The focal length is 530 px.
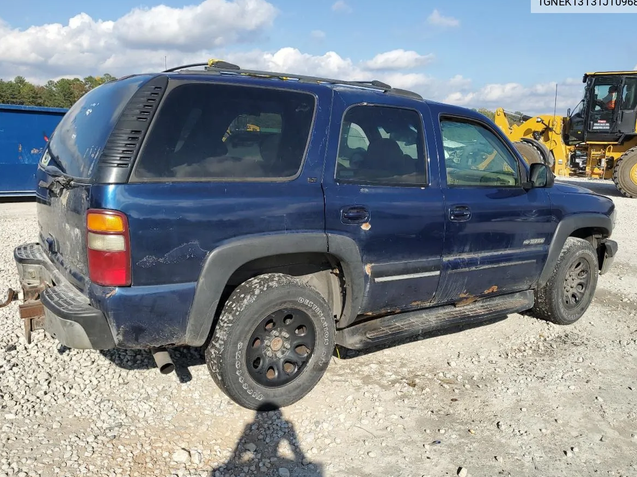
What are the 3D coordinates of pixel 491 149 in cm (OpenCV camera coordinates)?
(142, -73, 443)

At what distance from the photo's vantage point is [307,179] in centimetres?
326

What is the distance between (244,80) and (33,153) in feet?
36.2

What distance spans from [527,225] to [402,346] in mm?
1424

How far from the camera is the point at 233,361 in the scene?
3121mm

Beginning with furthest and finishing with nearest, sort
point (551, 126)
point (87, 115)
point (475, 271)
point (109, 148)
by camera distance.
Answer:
1. point (551, 126)
2. point (475, 271)
3. point (87, 115)
4. point (109, 148)

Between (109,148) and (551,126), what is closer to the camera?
(109,148)

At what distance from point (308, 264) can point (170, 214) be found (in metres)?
1.13

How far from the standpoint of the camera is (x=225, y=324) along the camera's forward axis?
10.1ft

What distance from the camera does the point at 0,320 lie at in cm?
442

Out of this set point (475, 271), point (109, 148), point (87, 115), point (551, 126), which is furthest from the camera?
point (551, 126)

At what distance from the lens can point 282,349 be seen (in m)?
3.39

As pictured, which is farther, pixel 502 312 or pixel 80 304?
pixel 502 312

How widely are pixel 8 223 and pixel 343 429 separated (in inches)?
334

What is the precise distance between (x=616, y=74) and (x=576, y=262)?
505 inches

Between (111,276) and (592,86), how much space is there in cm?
1638

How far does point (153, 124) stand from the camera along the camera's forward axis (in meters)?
2.83

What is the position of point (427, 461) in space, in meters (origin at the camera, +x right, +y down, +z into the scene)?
(0.60, 1.23, 2.95)

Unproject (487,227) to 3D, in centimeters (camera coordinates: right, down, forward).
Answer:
(128, -8, 408)

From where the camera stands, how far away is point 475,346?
4564 mm

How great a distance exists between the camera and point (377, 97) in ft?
12.2

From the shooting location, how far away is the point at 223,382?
10.3ft

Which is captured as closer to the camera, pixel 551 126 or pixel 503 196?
pixel 503 196
